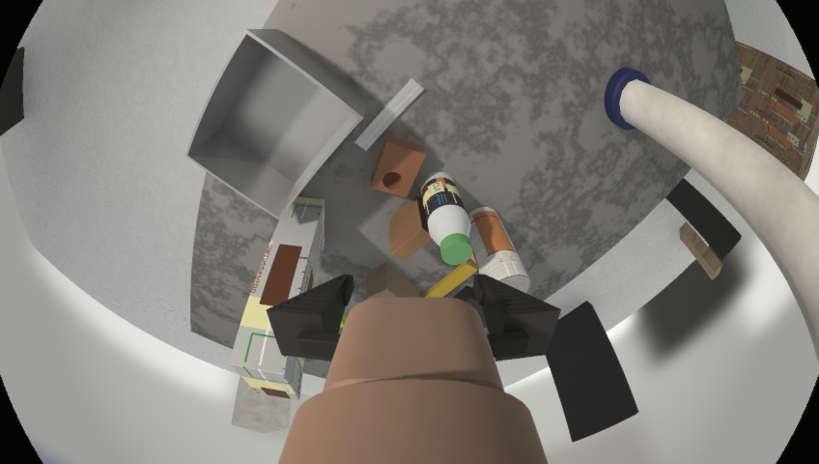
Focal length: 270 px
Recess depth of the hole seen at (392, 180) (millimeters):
15 mm
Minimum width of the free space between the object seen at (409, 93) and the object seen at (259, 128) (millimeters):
19 mm
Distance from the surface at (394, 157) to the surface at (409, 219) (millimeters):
81 mm
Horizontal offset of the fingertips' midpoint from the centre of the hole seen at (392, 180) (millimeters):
36 mm
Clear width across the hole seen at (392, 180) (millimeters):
23 mm
